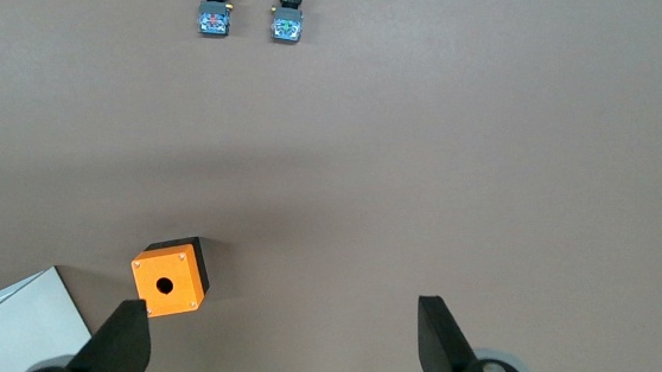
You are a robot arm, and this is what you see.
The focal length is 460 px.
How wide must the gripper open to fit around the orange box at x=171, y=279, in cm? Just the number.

8.8

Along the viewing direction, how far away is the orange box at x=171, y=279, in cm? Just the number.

57.5

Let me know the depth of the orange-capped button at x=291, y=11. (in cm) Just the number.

56.9

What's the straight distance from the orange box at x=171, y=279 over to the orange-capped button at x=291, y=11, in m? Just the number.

0.367

